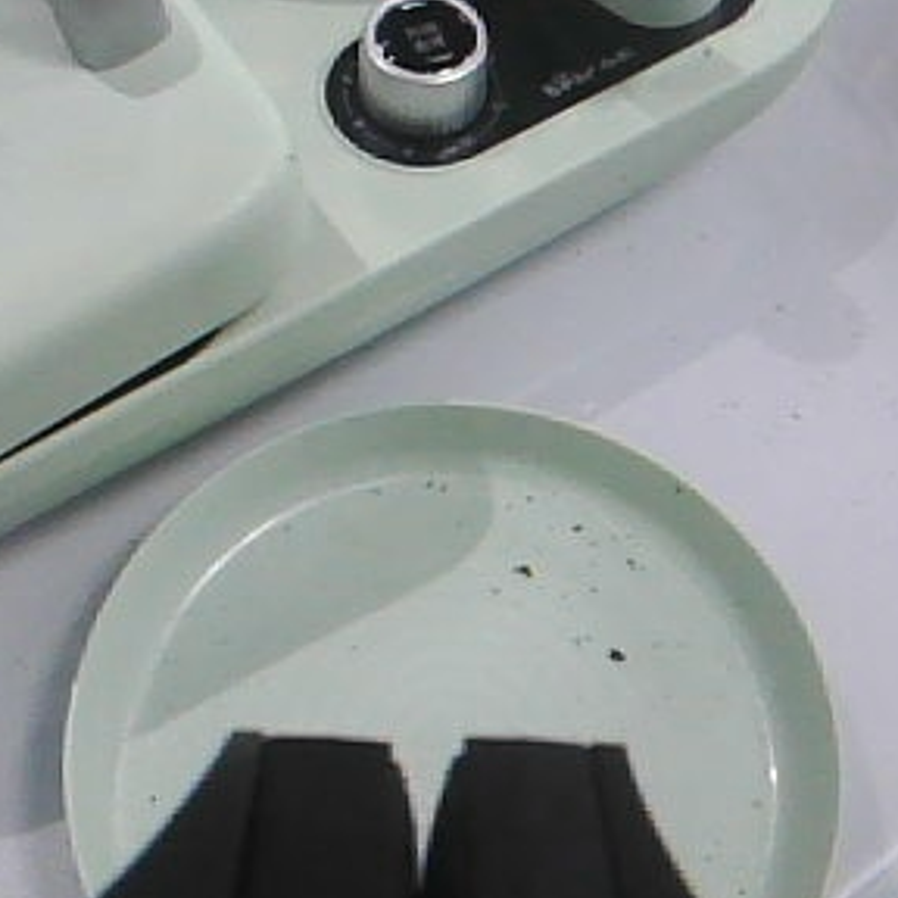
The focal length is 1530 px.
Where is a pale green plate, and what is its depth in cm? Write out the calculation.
Position in the image: (416, 578)
Endpoints: (98, 623), (830, 727)
Size in the image = √((830 - 98)² + (727 - 623)²) = 739 px
Physical size ≈ 18.2 cm
Depth = focal length × physical size / size in the image = 1530 × 18.2 / 739 = 37.7 cm
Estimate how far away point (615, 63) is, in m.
0.414
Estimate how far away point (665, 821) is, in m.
0.374
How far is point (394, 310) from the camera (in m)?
0.403
